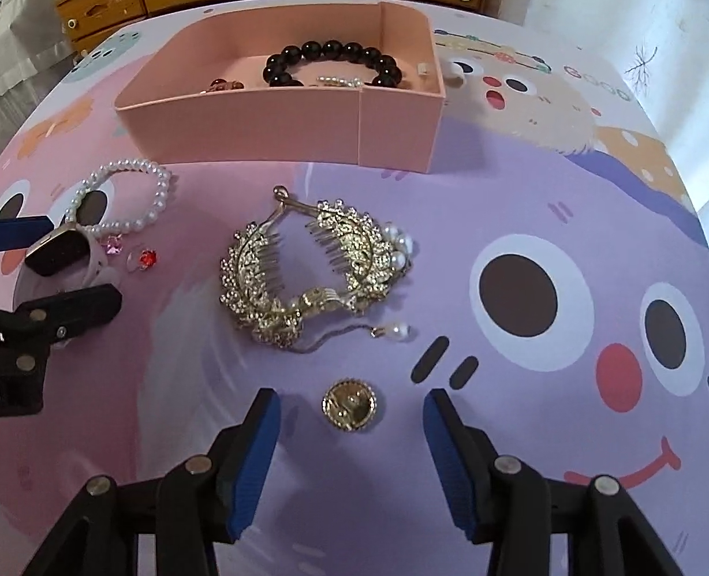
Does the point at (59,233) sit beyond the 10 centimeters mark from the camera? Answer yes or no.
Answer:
yes
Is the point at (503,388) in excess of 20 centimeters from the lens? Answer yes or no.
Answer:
no
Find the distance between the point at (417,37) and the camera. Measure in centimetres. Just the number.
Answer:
18.9
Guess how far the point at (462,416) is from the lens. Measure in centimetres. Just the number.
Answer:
12.4
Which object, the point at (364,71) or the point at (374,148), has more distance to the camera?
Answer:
point at (364,71)
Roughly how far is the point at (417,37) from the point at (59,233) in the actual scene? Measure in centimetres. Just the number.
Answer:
24.3
